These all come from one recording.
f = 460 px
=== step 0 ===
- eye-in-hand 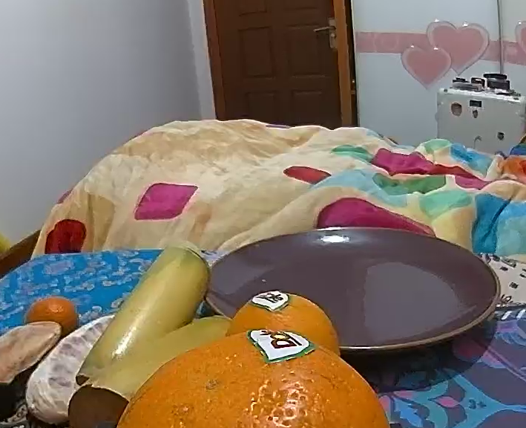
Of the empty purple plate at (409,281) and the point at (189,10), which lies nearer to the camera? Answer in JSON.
{"answer": "empty purple plate at (409,281)"}
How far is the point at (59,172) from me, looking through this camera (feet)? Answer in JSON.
{"answer_ft": 5.7}
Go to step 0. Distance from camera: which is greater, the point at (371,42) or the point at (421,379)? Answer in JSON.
{"answer": "point at (371,42)"}
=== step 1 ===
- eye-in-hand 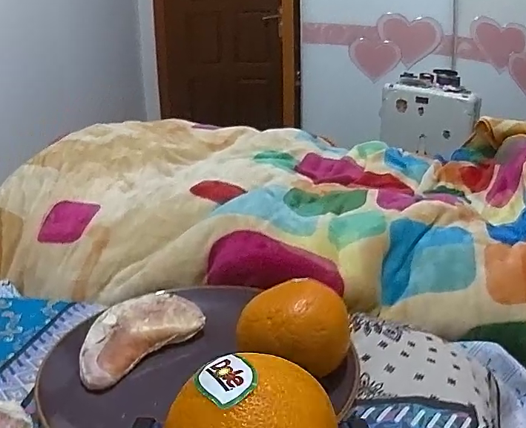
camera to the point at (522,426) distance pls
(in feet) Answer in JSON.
{"answer_ft": 1.2}
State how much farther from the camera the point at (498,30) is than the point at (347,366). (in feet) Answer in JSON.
{"answer_ft": 4.9}
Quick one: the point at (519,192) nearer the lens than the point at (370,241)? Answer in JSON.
{"answer": false}
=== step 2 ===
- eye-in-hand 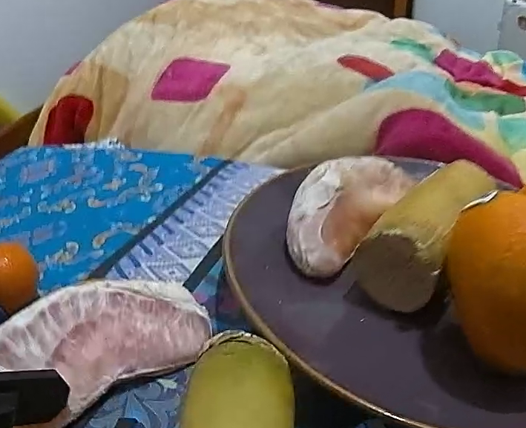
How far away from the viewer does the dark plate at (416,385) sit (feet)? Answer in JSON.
{"answer_ft": 0.5}
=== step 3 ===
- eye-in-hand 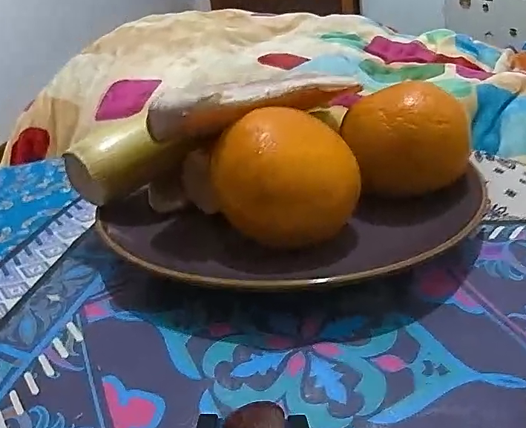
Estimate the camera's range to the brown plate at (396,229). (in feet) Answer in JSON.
{"answer_ft": 0.7}
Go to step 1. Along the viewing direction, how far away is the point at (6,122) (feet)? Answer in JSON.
{"answer_ft": 5.4}
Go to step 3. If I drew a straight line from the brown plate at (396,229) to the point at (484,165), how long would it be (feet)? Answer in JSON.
{"answer_ft": 0.3}
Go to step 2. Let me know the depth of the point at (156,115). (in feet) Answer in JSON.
{"answer_ft": 1.8}
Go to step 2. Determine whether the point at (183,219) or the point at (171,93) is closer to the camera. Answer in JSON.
{"answer": "point at (183,219)"}
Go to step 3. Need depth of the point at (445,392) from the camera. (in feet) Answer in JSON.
{"answer_ft": 0.4}
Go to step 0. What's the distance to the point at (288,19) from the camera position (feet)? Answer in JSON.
{"answer_ft": 8.7}
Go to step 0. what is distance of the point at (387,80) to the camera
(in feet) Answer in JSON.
{"answer_ft": 6.7}
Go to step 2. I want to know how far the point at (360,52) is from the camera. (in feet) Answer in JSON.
{"answer_ft": 2.3}
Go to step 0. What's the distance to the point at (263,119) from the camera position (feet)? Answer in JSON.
{"answer_ft": 9.5}
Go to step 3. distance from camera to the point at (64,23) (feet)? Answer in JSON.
{"answer_ft": 5.5}
